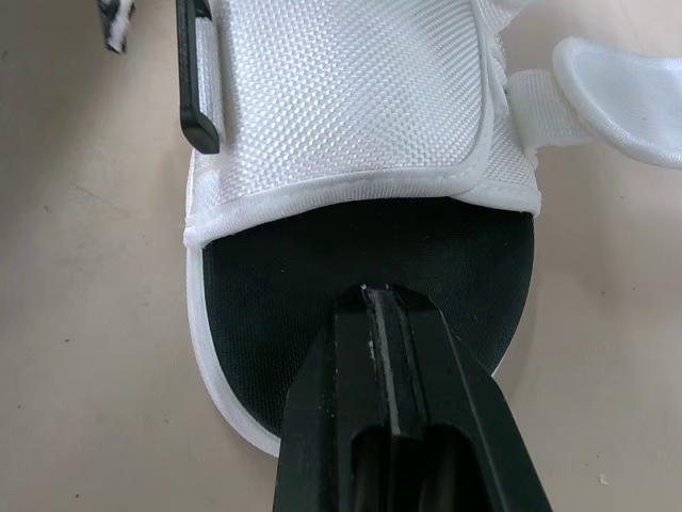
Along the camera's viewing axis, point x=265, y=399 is 9.0 centimetres out.
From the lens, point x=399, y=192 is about 9.0 centimetres away.
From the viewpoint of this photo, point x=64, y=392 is 8.9 centimetres away.
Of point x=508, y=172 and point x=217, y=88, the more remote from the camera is point x=508, y=172.
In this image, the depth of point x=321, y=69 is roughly 9.1 centimetres.
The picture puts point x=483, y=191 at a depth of 10.7 centimetres.
